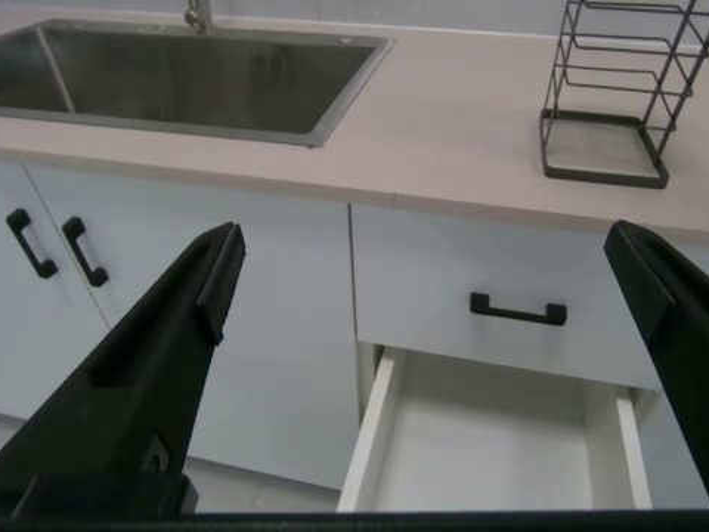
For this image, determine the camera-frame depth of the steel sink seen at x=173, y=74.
It's 94.0 centimeters away.
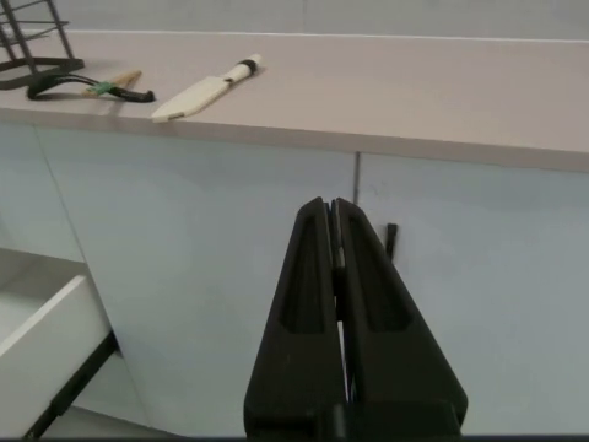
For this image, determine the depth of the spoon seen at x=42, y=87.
It's 48.9 centimeters away.
